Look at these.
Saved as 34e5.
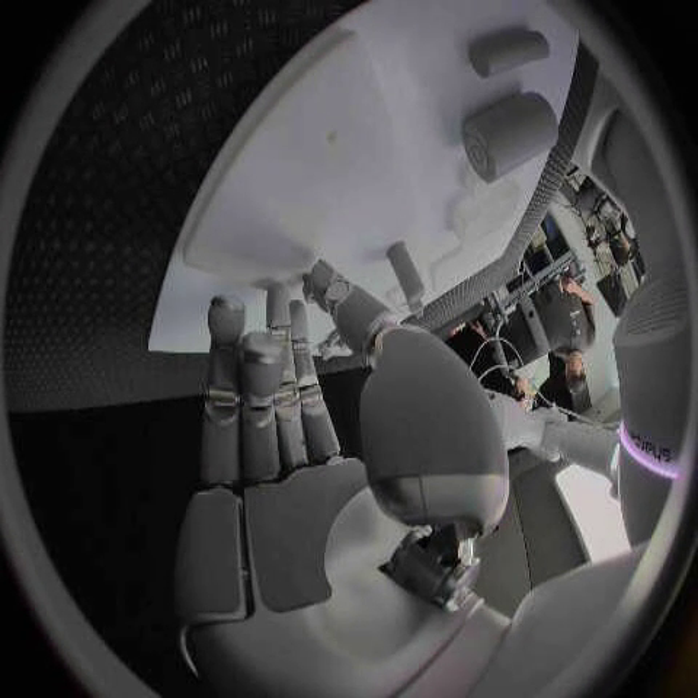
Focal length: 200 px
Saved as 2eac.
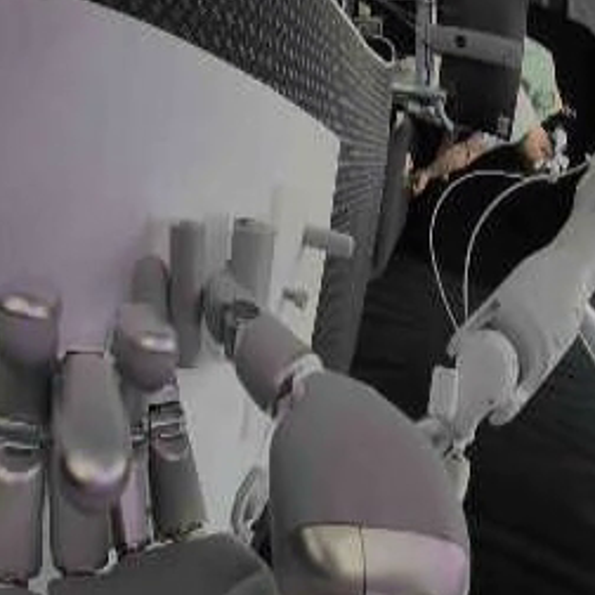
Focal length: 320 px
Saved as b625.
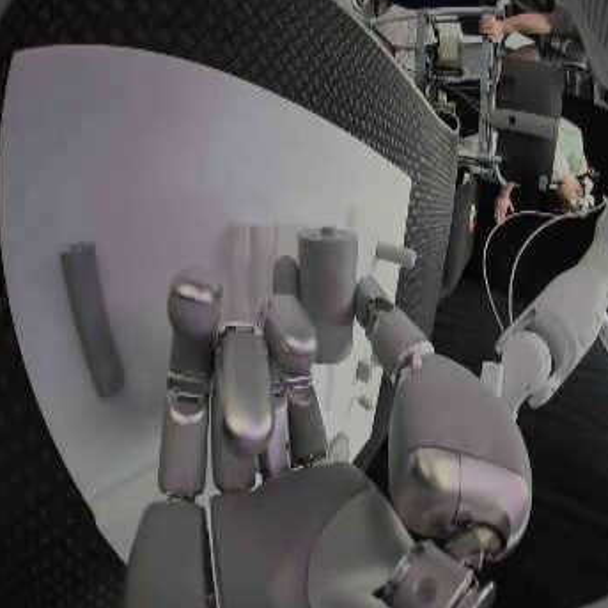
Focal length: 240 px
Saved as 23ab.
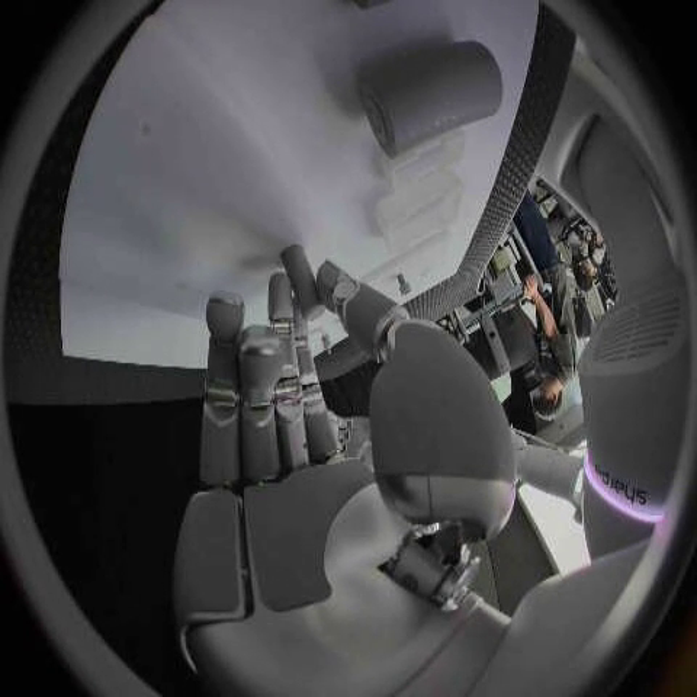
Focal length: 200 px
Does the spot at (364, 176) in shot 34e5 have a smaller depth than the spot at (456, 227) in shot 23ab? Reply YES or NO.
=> YES.
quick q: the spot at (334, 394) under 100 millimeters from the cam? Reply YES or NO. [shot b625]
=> NO.
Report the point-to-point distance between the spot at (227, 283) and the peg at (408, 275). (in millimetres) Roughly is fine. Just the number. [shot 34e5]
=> 127
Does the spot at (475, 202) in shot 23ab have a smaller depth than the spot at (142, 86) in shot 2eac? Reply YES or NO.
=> NO.
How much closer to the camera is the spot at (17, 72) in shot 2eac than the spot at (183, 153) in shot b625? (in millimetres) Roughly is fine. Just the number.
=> 38
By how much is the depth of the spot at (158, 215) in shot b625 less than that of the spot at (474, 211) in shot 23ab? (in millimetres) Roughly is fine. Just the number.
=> 69
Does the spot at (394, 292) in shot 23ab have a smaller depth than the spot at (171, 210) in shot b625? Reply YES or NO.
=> NO.
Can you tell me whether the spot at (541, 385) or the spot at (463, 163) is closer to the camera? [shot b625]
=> spot at (541, 385)
